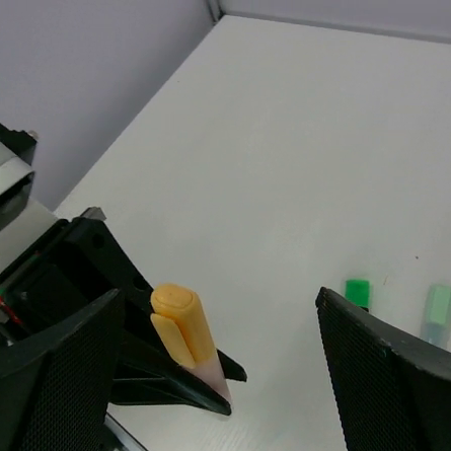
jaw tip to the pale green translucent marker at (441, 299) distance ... 34.8 centimeters
